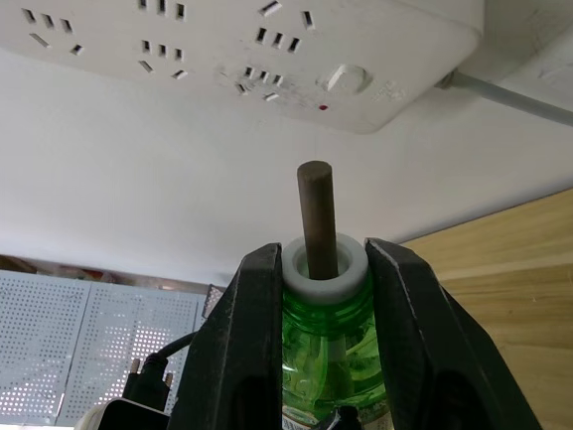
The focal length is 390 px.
Camera-to-point at (x=117, y=6) range in inches?
4.9
Camera-to-point at (x=116, y=44) range in inches?
5.6
Camera-to-point at (x=554, y=358) range in inches?
10.4
Camera-to-point at (x=461, y=195) range in inches?
13.4
Camera-to-point at (x=148, y=180) range in inches?
15.3
Camera-to-point at (x=131, y=46) range in inches?
5.6
I'd like the distance from the camera to the point at (x=443, y=130). I need it in inches.
9.3
